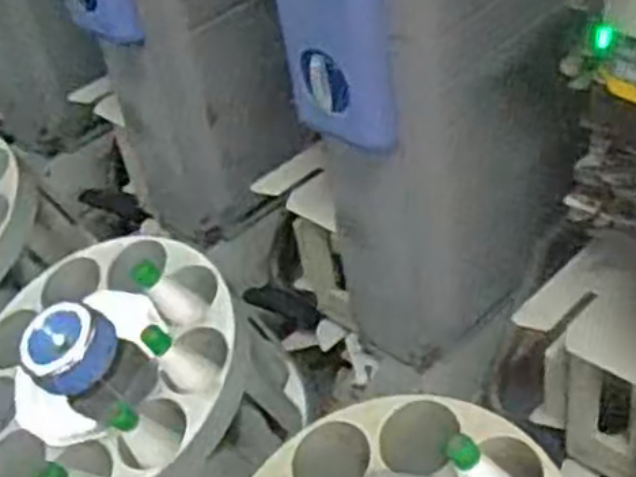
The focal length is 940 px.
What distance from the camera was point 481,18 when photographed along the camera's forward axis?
70.5 cm

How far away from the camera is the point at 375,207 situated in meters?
0.785

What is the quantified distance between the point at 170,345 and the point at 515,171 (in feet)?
1.081

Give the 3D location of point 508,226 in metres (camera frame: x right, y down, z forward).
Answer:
(0.175, -0.011, 0.849)

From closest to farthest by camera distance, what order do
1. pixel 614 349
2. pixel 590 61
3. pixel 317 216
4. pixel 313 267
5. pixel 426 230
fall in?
pixel 590 61 → pixel 614 349 → pixel 426 230 → pixel 317 216 → pixel 313 267

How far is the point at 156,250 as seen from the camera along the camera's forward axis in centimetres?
84.0

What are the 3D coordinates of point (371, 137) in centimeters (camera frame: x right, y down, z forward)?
(4.1, -7.7, 72.2)

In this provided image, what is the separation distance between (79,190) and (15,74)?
0.546 feet

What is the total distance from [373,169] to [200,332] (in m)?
0.190

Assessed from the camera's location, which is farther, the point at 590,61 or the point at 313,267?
the point at 313,267

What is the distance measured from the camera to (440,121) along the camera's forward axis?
2.402 ft

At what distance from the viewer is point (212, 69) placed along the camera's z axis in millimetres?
976

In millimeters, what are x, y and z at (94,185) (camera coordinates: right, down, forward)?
(-295, -69, 1284)

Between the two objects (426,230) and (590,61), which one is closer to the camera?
(590,61)

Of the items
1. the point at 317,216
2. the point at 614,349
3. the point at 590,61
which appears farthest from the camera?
the point at 317,216

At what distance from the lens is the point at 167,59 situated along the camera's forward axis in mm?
930

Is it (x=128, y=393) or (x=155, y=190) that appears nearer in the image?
(x=128, y=393)

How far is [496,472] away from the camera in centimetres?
60.7

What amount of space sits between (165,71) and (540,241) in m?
0.398

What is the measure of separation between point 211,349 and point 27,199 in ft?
0.993

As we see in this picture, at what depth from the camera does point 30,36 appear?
119.5 centimetres

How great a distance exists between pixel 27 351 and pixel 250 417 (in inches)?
7.39

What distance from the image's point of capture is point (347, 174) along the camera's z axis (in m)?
0.786
